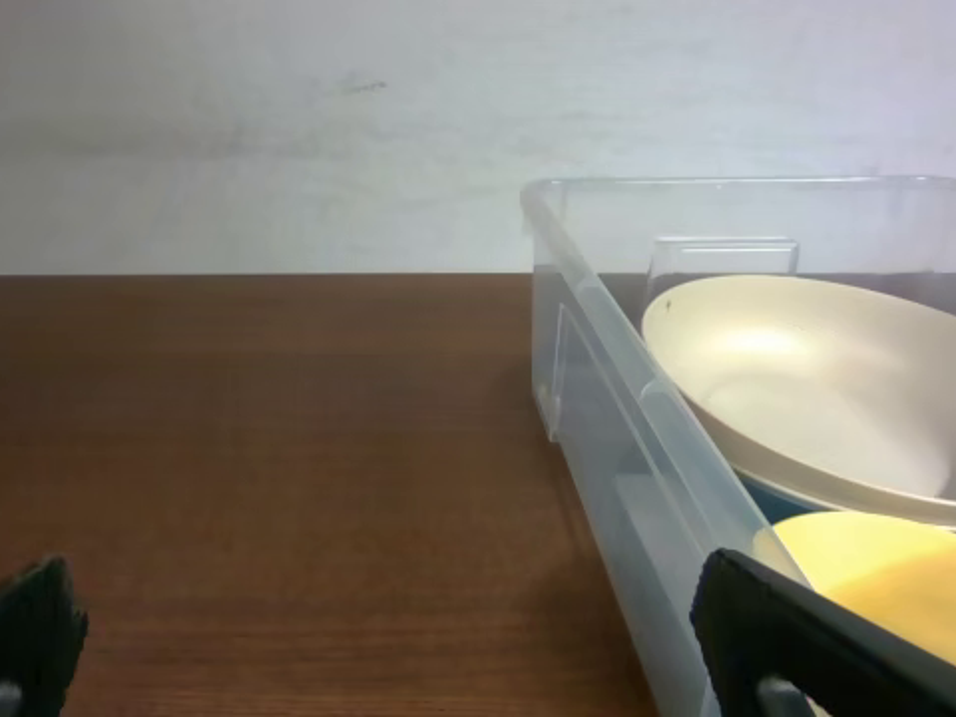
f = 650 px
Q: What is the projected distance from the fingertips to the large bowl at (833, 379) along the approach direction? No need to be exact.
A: 274 mm
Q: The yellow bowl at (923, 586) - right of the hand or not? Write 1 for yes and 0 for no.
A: 1
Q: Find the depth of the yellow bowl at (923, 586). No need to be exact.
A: 239 mm
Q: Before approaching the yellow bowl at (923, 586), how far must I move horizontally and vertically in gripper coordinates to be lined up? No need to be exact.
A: right: 199 mm, down: 109 mm
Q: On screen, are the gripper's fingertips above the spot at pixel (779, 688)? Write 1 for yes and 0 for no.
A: 1
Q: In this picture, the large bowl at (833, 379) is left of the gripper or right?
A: right
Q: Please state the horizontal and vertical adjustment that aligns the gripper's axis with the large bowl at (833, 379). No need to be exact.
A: right: 267 mm, down: 109 mm
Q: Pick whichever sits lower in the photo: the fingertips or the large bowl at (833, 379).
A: the fingertips
